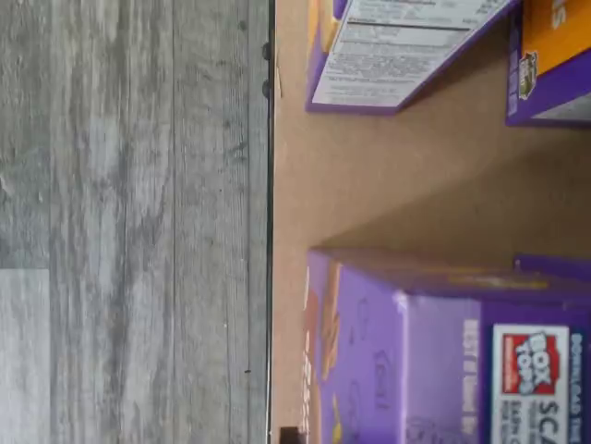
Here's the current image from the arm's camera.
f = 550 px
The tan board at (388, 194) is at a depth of 11.5 in.
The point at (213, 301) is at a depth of 14.1 in.
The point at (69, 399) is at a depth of 13.8 in.
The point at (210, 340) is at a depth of 14.1 in.
